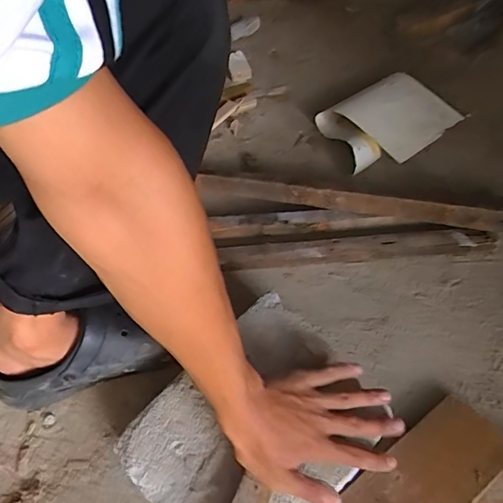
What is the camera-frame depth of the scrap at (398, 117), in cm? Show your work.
Edges: (353, 174), (463, 116)
Physical span parallel to the image plane ≈ 21.6 cm
Span in pixels = sqrt((463 - 353)^2 + (174 - 116)^2) = 124 px
Focal length ≈ 460 px
Depth = focal length * physical span / span in pixels = 460 * 21.6 / 124 = 80.1 cm
